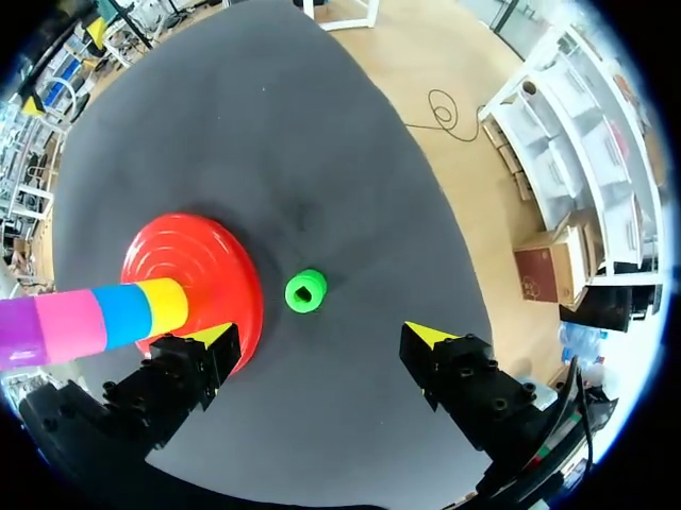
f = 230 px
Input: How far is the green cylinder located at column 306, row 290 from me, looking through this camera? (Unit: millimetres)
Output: 143 mm.
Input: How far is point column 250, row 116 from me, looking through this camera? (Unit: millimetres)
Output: 200 mm.
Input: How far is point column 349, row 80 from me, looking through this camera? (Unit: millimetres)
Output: 200 mm.
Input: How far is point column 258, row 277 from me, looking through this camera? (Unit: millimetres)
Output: 189 mm.
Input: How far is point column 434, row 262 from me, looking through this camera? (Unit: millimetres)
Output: 185 mm.
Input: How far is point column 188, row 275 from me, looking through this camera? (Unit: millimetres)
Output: 168 mm.
